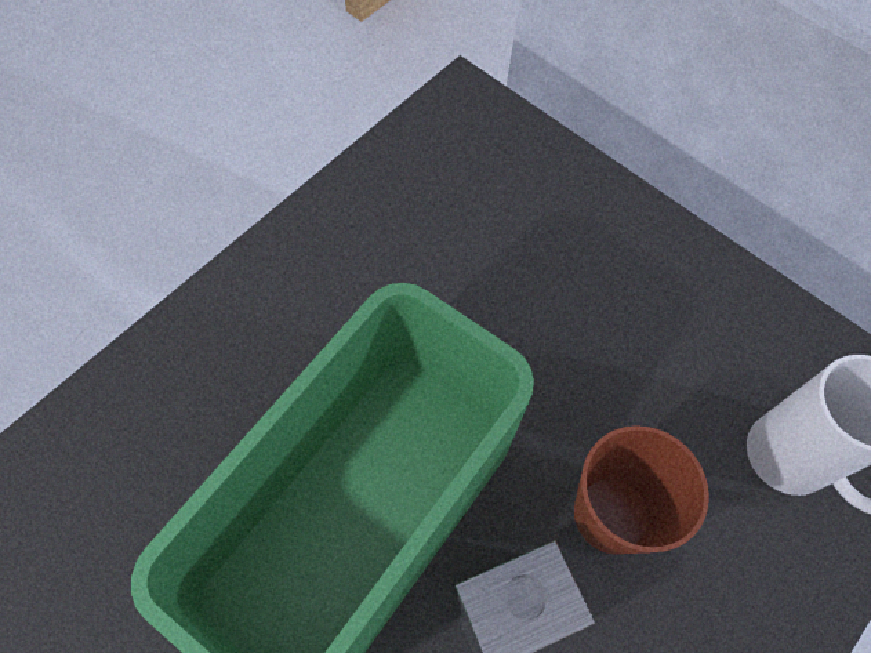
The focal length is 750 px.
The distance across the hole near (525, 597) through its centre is 1.1 inches.
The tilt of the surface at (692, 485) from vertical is 8°.
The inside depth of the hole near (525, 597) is 0.5 inches.
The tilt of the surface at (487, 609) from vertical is 90°.
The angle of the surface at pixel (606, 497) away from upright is 90°.
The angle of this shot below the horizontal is 64°.
